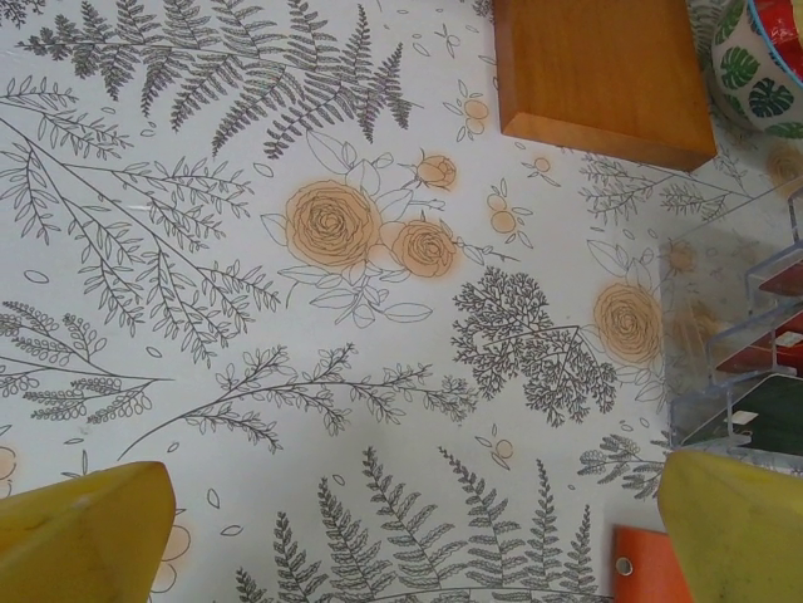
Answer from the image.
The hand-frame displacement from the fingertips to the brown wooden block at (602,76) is 10.0 centimetres to the right, 6.8 centimetres up and 20.9 centimetres forward.
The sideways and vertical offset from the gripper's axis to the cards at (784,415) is 15.8 centimetres to the right and 6.0 centimetres down.
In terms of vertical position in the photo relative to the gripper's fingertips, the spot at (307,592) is further down.
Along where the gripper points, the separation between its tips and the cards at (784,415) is 9.4 centimetres.
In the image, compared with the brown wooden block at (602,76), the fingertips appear lower.
